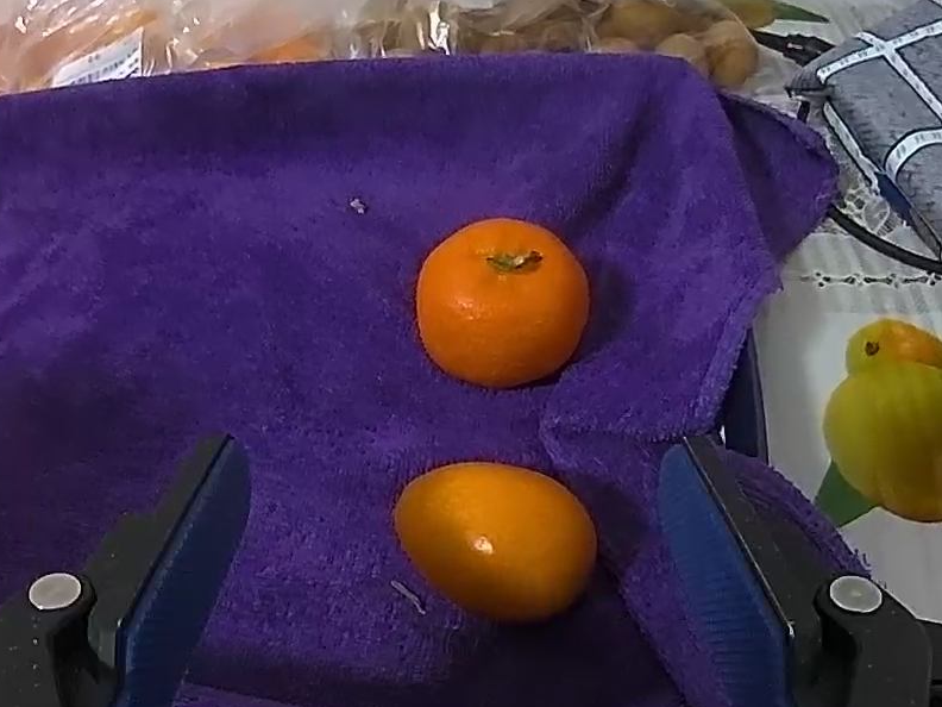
If the robot picked up the stemmed mandarin, which way would it have to carry it in the image to reach the oval fruit located at 495,539, down or up?
[a] up [b] down
Answer: b
Is the width of the stemmed mandarin over 9.1cm?
[a] Yes [b] No
Answer: b
